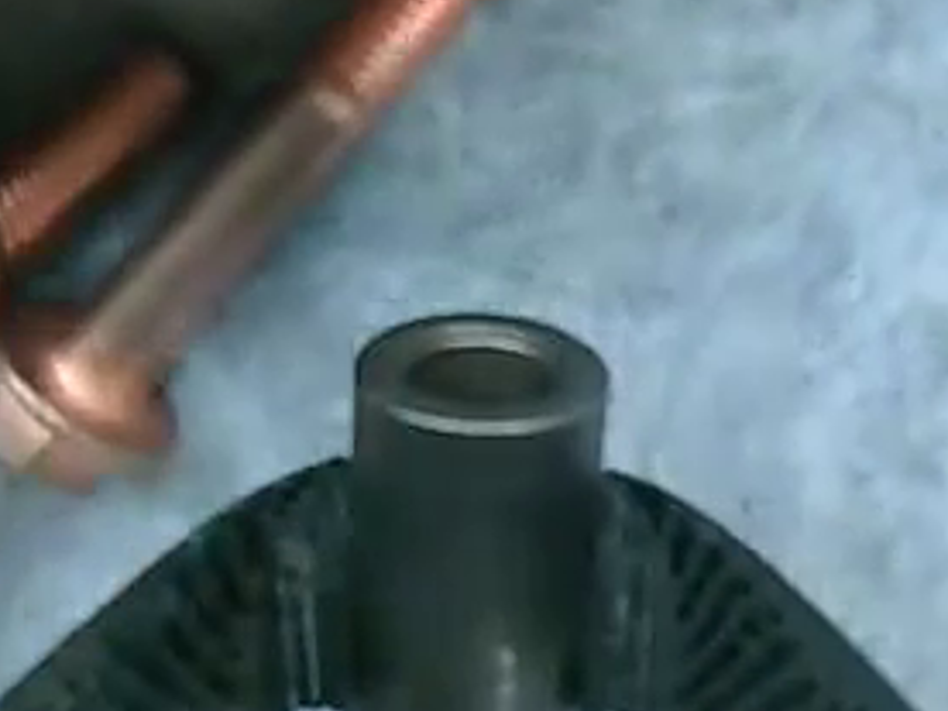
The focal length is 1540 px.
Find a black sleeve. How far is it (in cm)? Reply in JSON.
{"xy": [468, 568], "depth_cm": 11.1}
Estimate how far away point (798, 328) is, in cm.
14.9
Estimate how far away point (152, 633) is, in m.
0.10
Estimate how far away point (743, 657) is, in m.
0.10
